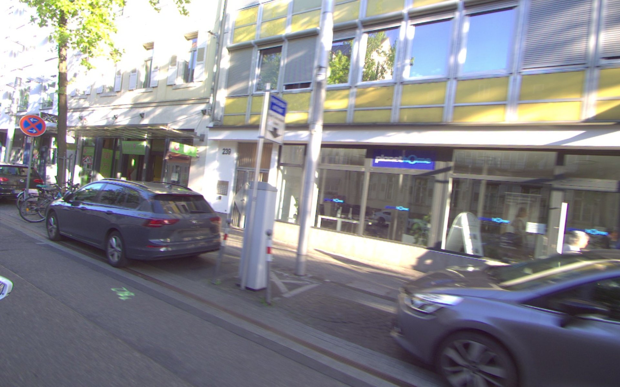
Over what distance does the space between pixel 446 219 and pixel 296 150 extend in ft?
18.5

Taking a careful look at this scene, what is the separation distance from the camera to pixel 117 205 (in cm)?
560

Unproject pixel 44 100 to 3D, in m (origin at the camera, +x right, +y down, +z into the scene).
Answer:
(-17.32, -6.35, 20.70)

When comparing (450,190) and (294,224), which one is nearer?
(450,190)

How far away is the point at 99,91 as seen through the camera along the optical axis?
1656 cm

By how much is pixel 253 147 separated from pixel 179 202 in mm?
6744

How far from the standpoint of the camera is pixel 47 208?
828 centimetres

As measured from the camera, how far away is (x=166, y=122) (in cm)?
1342

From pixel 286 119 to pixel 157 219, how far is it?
2.63 m

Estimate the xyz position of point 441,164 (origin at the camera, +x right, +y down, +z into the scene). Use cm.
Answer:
(322, -89, 785)

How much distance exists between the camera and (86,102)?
682 inches

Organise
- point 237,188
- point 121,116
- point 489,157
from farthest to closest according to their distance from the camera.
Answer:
1. point 121,116
2. point 237,188
3. point 489,157

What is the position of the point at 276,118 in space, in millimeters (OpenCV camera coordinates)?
(-582, -1330, 5256)

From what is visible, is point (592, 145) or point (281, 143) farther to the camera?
point (592, 145)

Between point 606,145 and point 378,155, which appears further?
point 378,155

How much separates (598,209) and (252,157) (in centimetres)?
1167

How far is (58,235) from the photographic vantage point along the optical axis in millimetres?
6845

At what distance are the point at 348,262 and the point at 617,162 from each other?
6.60 meters

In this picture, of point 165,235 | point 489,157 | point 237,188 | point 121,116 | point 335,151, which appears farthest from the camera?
point 121,116

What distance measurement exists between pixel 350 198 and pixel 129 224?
10481 mm

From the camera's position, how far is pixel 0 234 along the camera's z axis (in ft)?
22.1

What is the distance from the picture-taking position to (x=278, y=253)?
8.27 meters

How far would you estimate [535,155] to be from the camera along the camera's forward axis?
25.0ft
